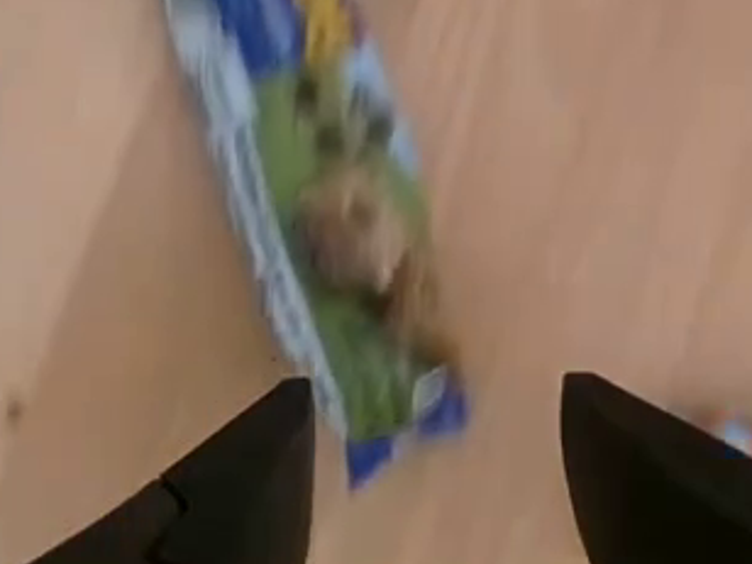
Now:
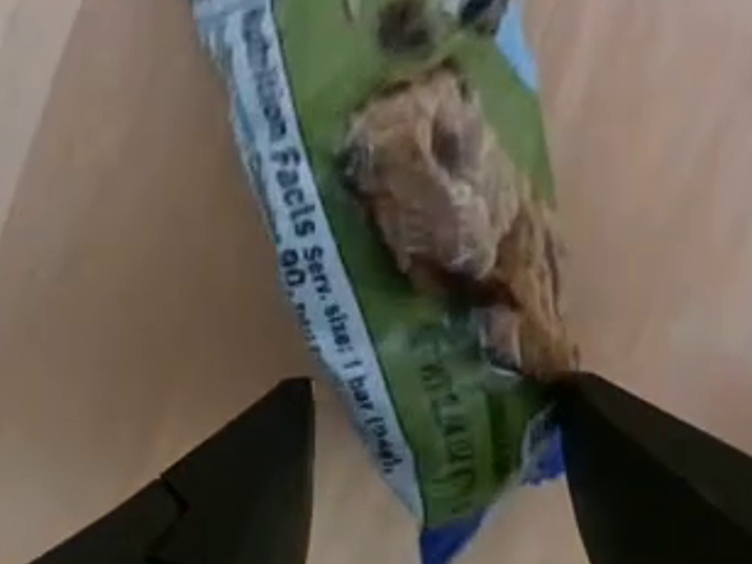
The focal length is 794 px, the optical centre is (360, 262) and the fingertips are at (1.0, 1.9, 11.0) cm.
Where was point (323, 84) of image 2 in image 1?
[283, 176]
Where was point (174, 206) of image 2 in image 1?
[189, 251]
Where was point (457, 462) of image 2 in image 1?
[370, 404]
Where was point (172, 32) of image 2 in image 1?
[190, 146]
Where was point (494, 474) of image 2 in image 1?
[394, 412]
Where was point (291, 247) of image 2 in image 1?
[264, 274]
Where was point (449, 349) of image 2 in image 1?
[365, 336]
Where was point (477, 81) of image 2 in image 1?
[378, 174]
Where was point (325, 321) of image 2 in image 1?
[286, 318]
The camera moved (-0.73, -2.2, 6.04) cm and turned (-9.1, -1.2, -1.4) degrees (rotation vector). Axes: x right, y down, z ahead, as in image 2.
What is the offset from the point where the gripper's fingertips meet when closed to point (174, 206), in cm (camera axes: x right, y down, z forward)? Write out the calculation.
Same point in image 1: (189, 251)
Lens distortion: small
Corrected for the turn = (189, 251) rotated by (9.1, 1.2, 1.4) degrees = (206, 120)
Disparity in y = 120 - 206 = -86 px
Pixels from centre = 120 - 262 = -142 px
Depth = (focal length × move down - pixels from centre × move ahead) / disparity = (794 × (-2.2) - (-142) × 6.04) / (-86) = (-1746.8 - (-857.68)) / (-86) = -889.12 / (-86) = 10.3 cm
Right of the camera = (x - centre x) × depth / focal length = (174 - 360) × 10.3 / 794 = -2.4 cm
Down from the camera = (y - centre y) × depth / focal length = (206 - 262) × 10.3 / 794 = -0.7 cm
Offset = (right, down, depth) - fingertips = (-2.4, -0.7, 10.3) - (1.0, 1.9, 11.0) = (-3.4, -2.6, -0.7) cm
If I closed now, would that point be between the fingertips? no
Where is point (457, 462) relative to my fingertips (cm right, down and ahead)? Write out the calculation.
Same point in image 1: (370, 404)
Lens distortion: small
Corrected for the turn = (370, 404) rotated by (9.1, 1.2, 1.4) degrees = (384, 277)
Disparity in y = 277 - 462 = -185 px
Pixels from centre = 277 - 262 = 15 px
Depth = (focal length × move down - pixels from centre × move ahead) / disparity = (794 × (-2.2) - 15 × 6.04) / (-185) = (-1746.8 - 90.6) / (-185) = -1837.4 / (-185) = 9.9 cm
Right of the camera = (x - centre x) × depth / focal length = (457 - 360) × 9.9 / 794 = 1.2 cm
Down from the camera = (y - centre y) × depth / focal length = (462 - 262) × 9.9 / 794 = 2.5 cm
Offset = (right, down, depth) - fingertips = (1.2, 2.5, 9.9) - (1.0, 1.9, 11.0) = (0.2, 0.6, -1.1) cm
If I closed now, would that point be between the fingertips? yes
